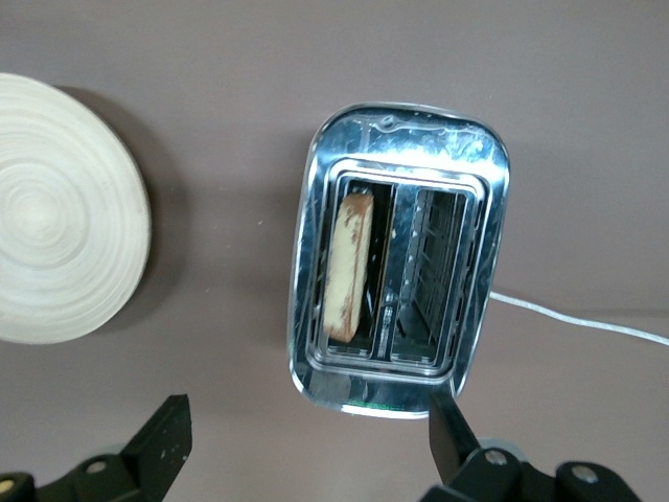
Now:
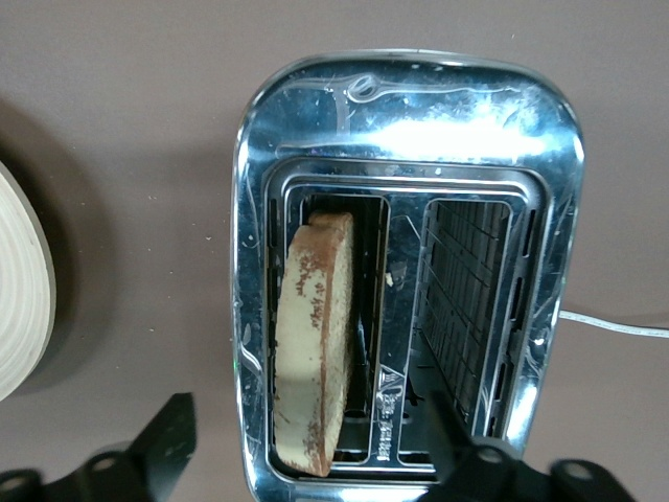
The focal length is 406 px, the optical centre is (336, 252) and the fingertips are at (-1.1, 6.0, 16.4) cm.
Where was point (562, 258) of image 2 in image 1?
[497, 229]
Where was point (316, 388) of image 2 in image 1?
[351, 276]
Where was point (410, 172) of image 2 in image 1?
[410, 171]
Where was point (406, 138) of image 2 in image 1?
[408, 153]
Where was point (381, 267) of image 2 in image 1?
[388, 230]
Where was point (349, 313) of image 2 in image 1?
[369, 248]
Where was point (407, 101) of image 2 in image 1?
[410, 132]
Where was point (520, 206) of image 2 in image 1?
[472, 196]
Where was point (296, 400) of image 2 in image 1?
[339, 281]
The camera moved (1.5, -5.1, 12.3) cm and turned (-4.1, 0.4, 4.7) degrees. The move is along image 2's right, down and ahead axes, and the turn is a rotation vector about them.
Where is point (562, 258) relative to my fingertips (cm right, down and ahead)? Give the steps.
Match in image 1: (497, 229)
Lens distortion: small
With the camera's turn undone = (497, 229) rotated by (4.1, -0.4, -4.7) degrees = (491, 187)
Shift in x = 491 − 562 = -71 px
Pixels from centre = 491 − 336 = 155 px
Depth = (focal length × move right − pixels from centre × move ahead) ÷ shift = (406 × 1.5 − 155 × 12.3) ÷ (-71) = (609 − 1906.5) ÷ (-71) = -1297.5 ÷ (-71) = 18.3 cm
Right of the camera = (x − centre x) × depth ÷ focal length = (562 − 336) × 18.3 ÷ 406 = 10.2 cm
Down from the camera = (y − centre y) × depth ÷ focal length = (258 − 252) × 18.3 ÷ 406 = 0.3 cm
From the fingertips = (right, down, depth) − fingertips = (10.2, 0.3, 18.3) − (-1.1, 6.0, 16.4) = (11.3, -5.7, 1.9) cm
Between the fingers? no
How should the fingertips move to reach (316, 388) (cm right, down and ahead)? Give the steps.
Match in image 1: (351, 276)
Lens distortion: small
With the camera's turn undone = (351, 276) rotated by (4.1, -0.4, -4.7) degrees = (349, 246)
Shift in y = 246 − 388 = -142 px
Pixels from centre = 246 − 252 = -6 px
Depth = (focal length × move down − pixels from centre × move ahead) ÷ shift = (406 × (-5.1) − (-6) × 12.3) ÷ (-142) = (-2070.6 − (-73.8)) ÷ (-142) = -1996.8 ÷ (-142) = 14.1 cm
Right of the camera = (x − centre x) × depth ÷ focal length = (316 − 336) × 14.1 ÷ 406 = -0.7 cm
Down from the camera = (y − centre y) × depth ÷ focal length = (388 − 252) × 14.1 ÷ 406 = 4.7 cm
From the fingertips = (right, down, depth) − fingertips = (-0.7, 4.7, 14.1) − (-1.1, 6.0, 16.4) = (0.4, -1.3, -2.3) cm
Between the fingers? maybe
